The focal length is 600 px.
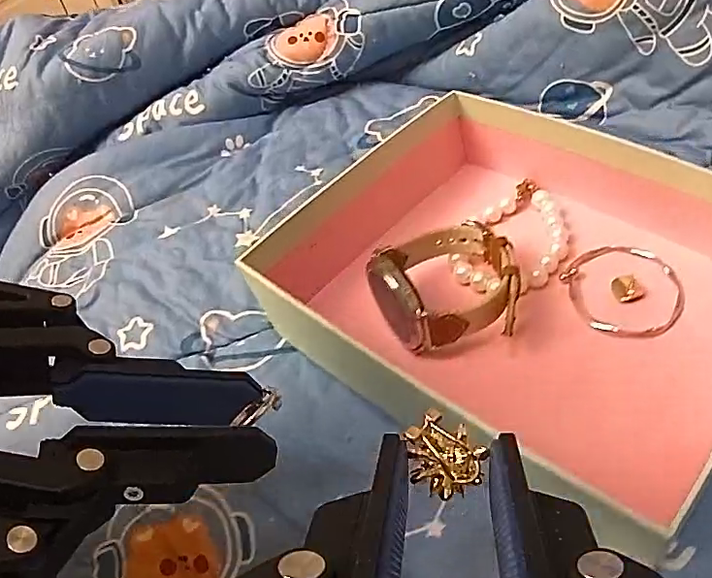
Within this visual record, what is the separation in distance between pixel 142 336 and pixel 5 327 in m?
0.136

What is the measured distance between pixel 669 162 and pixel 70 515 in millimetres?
251

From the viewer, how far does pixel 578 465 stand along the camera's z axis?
0.658ft

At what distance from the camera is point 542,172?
29.4 cm

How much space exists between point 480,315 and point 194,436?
0.131 metres

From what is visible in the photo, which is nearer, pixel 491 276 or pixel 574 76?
pixel 491 276

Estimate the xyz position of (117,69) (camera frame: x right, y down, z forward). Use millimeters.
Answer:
(-176, -156, 386)

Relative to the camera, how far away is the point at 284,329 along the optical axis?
26.6 cm

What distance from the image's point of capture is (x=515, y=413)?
0.732ft

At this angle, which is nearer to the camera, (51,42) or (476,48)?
(476,48)

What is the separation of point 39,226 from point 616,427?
37.9 centimetres

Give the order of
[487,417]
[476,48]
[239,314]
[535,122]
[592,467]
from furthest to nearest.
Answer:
[476,48] > [239,314] > [535,122] > [487,417] > [592,467]

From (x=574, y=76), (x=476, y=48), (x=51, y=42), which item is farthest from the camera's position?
(x=51, y=42)

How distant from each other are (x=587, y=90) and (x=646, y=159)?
111 millimetres

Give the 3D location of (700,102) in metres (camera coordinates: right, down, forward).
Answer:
(0.189, -0.107, 0.281)

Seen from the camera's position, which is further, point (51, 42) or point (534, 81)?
point (51, 42)

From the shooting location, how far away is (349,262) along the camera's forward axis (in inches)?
11.97

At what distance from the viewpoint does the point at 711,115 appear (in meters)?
0.280

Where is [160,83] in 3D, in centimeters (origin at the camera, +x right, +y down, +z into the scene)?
(-14.6, -14.8, 40.2)

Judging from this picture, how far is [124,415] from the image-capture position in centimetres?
16.2

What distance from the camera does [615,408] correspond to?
0.211 meters

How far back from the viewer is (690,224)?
9.39 inches

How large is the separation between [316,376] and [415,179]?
0.119 metres
